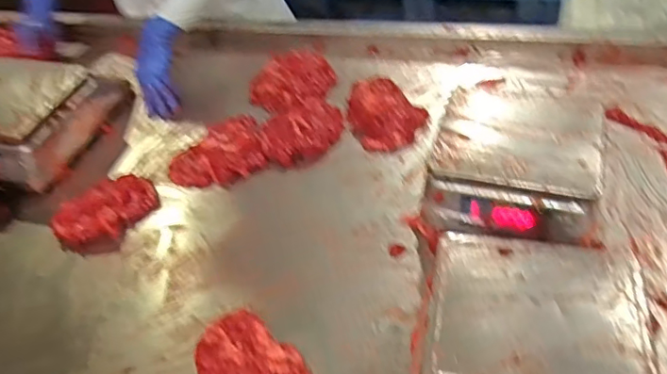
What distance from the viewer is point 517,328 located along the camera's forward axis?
0.519 metres

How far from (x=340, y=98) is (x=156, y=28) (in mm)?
357

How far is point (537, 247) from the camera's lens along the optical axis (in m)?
0.575

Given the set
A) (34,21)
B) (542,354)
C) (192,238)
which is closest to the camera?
(542,354)

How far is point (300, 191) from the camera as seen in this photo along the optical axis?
2.887 feet

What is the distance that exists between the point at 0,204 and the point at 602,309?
0.890 meters

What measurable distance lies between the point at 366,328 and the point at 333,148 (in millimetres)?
331

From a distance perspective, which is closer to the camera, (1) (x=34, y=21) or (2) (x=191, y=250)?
(2) (x=191, y=250)

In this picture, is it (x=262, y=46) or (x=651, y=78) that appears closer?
(x=651, y=78)

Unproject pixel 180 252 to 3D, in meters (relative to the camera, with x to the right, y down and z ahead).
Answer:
(-0.224, 0.096, 0.839)

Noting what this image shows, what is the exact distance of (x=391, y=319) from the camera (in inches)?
27.79

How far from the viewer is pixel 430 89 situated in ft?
3.202

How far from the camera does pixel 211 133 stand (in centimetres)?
96.4

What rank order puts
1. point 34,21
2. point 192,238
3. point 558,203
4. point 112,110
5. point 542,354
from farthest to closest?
point 34,21
point 112,110
point 192,238
point 558,203
point 542,354

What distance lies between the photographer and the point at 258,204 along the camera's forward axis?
87.8 centimetres

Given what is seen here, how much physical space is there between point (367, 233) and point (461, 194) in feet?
0.505

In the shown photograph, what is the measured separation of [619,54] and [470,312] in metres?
0.697

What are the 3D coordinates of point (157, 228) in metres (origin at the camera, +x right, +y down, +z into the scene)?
(-0.268, 0.062, 0.872)

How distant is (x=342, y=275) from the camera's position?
0.769 meters

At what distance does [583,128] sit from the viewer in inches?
28.76

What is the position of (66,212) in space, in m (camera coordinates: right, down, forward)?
(-0.401, 0.037, 0.871)

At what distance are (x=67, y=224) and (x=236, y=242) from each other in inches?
10.07

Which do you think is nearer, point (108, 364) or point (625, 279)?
point (625, 279)
